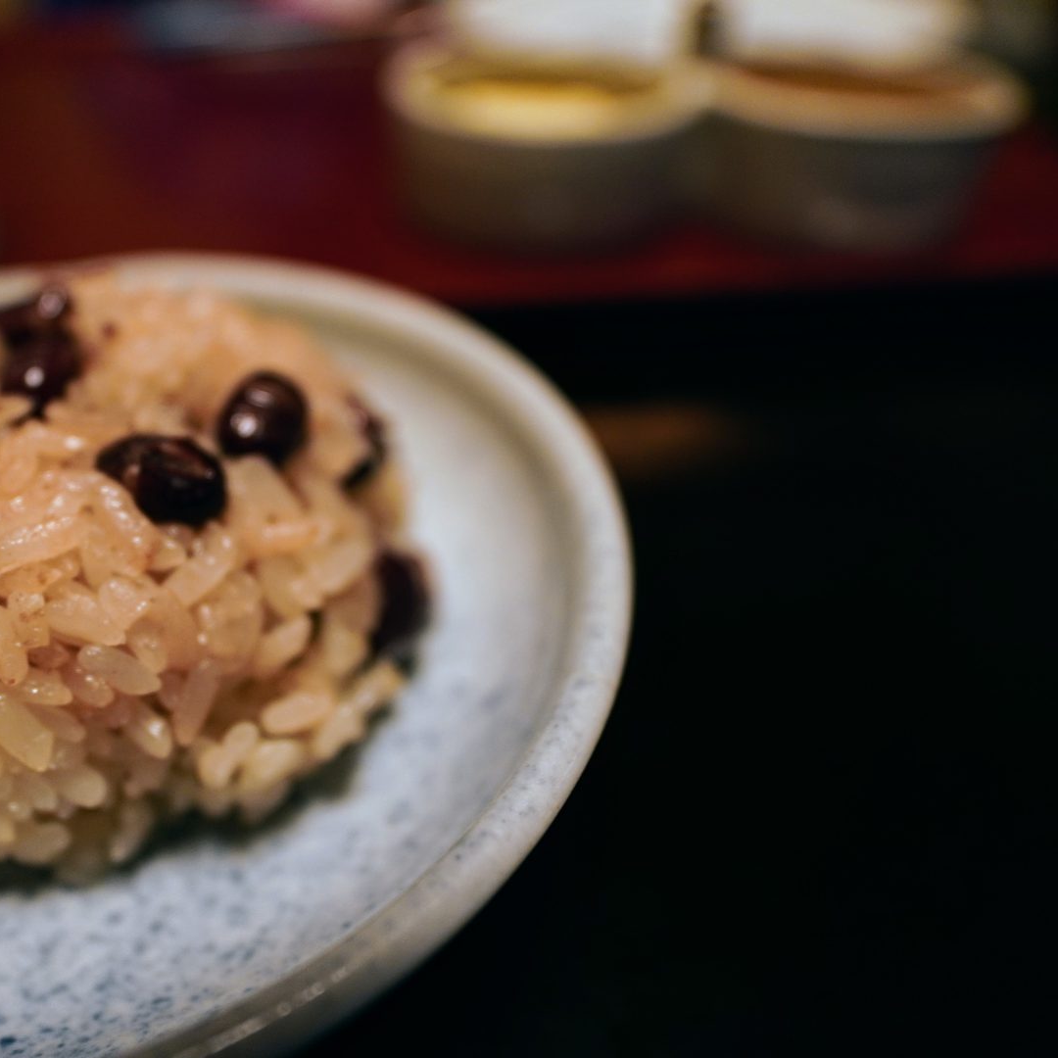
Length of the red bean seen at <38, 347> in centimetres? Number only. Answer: 1.3
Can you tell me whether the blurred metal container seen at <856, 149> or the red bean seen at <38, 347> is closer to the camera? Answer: red bean
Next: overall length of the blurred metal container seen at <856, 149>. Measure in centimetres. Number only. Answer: 5.1
